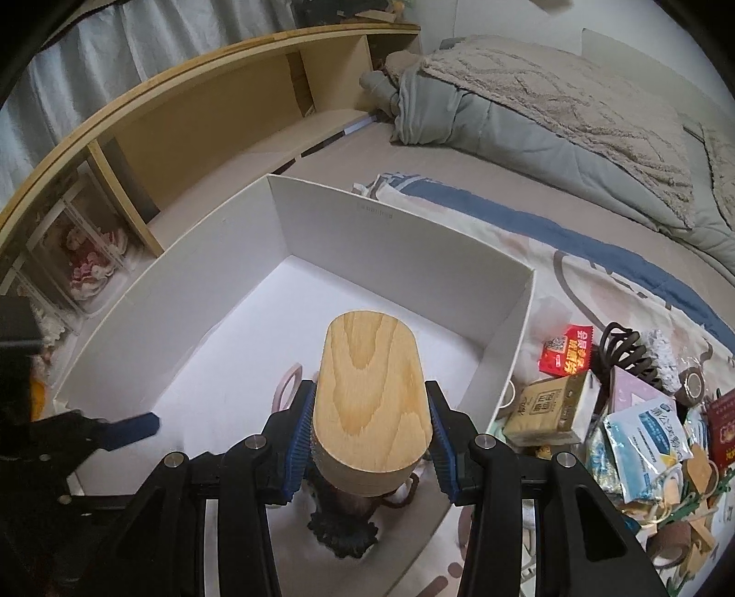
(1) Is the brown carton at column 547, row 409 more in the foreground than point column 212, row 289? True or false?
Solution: True
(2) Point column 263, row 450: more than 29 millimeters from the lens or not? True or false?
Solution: True
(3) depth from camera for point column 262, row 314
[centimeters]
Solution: The depth is 25.4 centimeters.
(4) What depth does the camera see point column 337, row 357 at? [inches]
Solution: 4.4 inches, roughly.
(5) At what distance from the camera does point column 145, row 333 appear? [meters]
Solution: Around 0.189 meters.
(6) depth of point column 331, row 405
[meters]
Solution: About 0.096 meters.
